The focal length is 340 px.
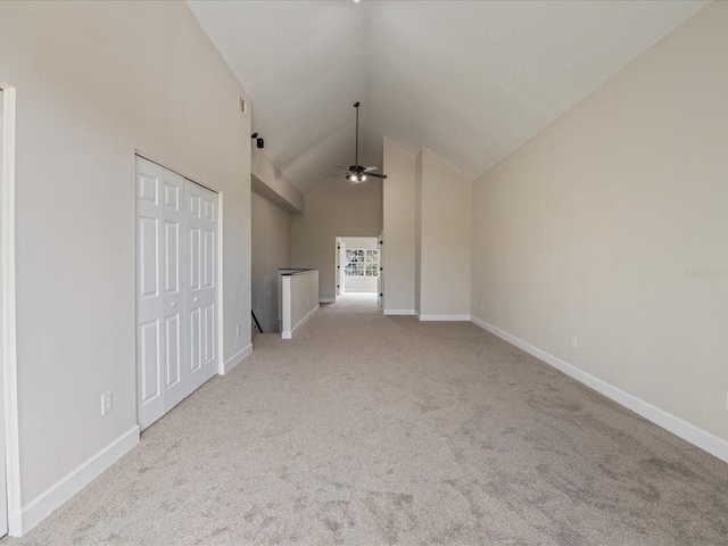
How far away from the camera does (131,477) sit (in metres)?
1.84

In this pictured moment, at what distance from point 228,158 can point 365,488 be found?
11.0 feet

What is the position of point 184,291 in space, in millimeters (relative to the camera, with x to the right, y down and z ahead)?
(-1495, 157, 2852)

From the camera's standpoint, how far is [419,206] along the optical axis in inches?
290

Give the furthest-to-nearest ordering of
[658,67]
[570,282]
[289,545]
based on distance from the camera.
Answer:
[570,282], [658,67], [289,545]

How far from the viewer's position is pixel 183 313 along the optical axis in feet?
9.30

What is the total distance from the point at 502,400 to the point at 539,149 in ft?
10.2

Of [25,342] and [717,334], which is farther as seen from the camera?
[717,334]

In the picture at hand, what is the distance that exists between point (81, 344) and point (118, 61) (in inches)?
64.2

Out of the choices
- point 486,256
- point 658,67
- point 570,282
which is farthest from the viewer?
point 486,256

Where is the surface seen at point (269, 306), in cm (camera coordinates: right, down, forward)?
(-222, 78, 798)

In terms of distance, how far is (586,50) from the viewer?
2.88 meters

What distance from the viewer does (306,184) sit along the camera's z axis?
9555 mm

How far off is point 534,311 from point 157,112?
4458 millimetres

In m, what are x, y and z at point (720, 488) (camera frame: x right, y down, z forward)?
(1.84, 1.11, 1.77)

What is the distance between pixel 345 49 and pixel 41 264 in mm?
4261

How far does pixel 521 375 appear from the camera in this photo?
359cm

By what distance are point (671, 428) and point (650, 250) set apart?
1.27 meters

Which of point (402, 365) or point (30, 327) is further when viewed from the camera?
point (402, 365)

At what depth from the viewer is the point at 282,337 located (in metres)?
5.44

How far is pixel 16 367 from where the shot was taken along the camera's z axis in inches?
56.7

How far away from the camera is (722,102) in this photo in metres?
2.07
